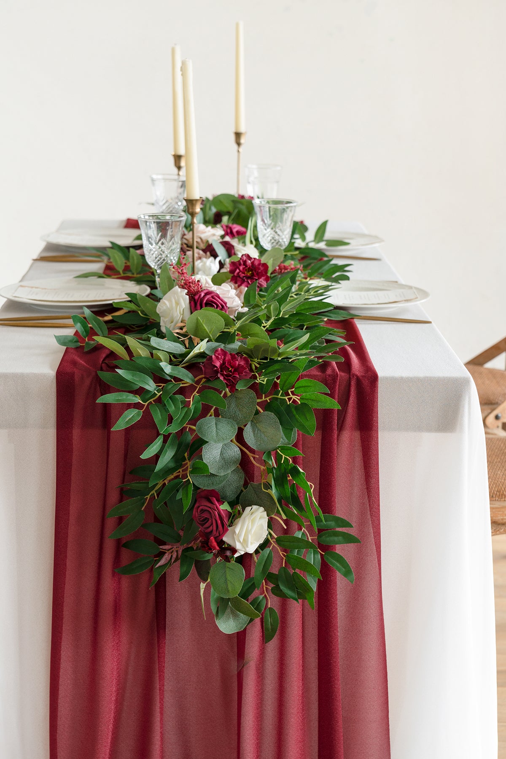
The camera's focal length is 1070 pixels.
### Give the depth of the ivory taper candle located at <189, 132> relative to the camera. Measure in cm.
172.4

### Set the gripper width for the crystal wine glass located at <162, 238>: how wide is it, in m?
0.067

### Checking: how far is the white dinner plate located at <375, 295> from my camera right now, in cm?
204.5

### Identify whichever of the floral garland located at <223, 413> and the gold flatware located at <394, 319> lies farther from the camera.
gold flatware

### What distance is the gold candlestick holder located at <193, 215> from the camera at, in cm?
178.0

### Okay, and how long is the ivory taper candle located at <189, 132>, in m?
0.227

